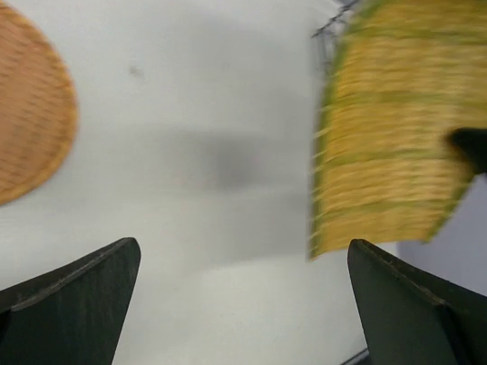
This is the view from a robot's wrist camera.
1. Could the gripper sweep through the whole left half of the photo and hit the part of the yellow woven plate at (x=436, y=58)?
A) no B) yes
A
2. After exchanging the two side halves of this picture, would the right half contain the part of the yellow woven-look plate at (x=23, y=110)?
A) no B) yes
B
